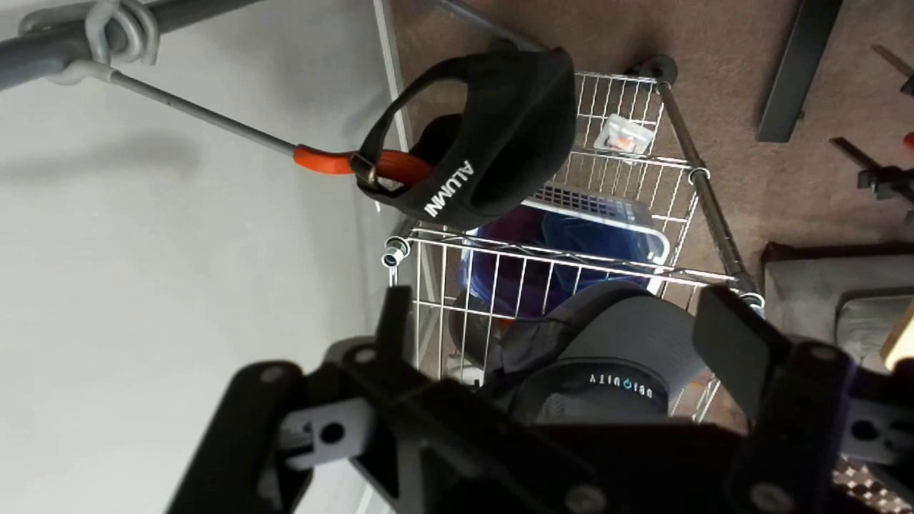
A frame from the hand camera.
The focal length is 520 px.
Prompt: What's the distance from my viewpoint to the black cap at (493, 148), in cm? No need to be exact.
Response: 37

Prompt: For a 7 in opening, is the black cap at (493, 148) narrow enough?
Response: Yes

